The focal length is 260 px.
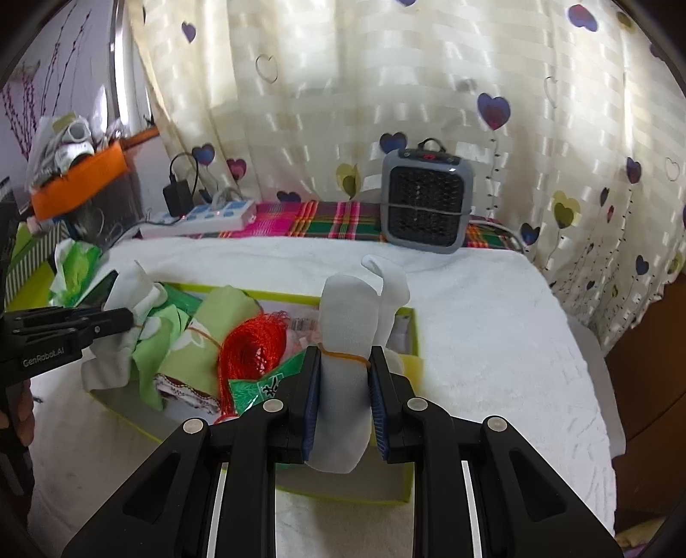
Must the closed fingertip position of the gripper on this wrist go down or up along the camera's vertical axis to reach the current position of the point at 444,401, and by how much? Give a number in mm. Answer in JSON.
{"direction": "down", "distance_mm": 51}

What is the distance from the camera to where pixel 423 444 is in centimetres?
6.0

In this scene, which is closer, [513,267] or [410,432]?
[410,432]

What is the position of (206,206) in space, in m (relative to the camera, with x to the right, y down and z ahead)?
(-0.263, -0.159, 0.448)

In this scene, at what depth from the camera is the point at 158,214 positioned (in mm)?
452

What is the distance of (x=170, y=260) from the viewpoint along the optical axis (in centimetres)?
33.4

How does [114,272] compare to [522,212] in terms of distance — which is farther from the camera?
[522,212]

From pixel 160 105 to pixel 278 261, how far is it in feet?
1.340

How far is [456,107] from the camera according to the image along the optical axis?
313 mm

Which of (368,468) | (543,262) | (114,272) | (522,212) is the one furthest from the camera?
(543,262)

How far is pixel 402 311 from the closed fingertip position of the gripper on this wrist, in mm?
95

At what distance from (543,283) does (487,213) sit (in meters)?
0.224

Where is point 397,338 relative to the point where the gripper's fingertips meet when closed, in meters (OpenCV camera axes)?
(0.046, 0.005, 0.084)

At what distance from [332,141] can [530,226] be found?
1.229ft

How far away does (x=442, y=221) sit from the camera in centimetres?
30.3

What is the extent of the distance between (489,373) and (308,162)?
41.5 centimetres

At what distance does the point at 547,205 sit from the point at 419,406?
52.0cm

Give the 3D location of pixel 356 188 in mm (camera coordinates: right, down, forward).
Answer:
(26, -177, 446)

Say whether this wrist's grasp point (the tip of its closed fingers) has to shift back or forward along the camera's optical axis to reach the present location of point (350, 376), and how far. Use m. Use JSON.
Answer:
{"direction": "back", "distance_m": 0.026}

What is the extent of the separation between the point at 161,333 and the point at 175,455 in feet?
0.503

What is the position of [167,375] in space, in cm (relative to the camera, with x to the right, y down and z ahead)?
(-11.7, 5.9, 14.3)

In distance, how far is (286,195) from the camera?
47.1 cm

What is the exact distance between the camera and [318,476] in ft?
0.453

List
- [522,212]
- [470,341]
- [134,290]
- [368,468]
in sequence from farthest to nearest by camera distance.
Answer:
[522,212], [470,341], [134,290], [368,468]

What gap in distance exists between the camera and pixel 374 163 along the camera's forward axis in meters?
0.397

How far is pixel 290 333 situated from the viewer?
0.196 meters

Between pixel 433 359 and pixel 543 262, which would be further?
pixel 543 262
